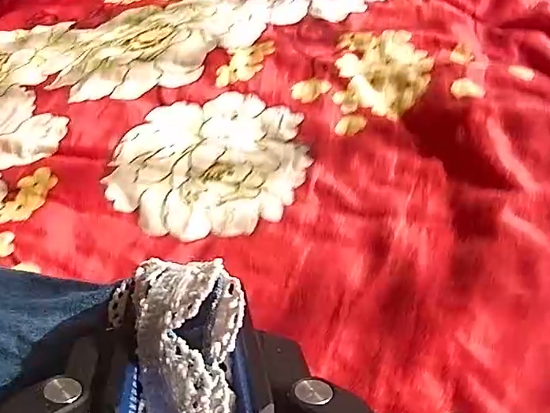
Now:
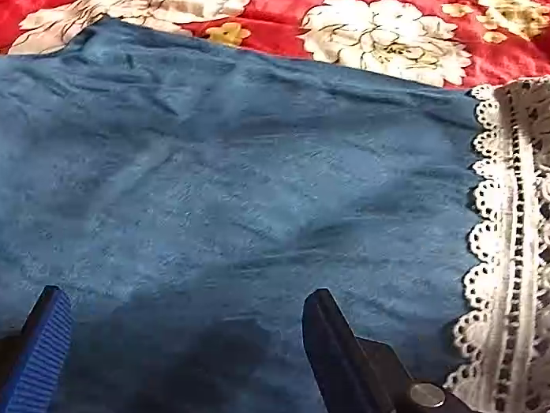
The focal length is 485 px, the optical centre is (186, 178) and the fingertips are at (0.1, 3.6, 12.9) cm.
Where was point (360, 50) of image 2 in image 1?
[168, 186]
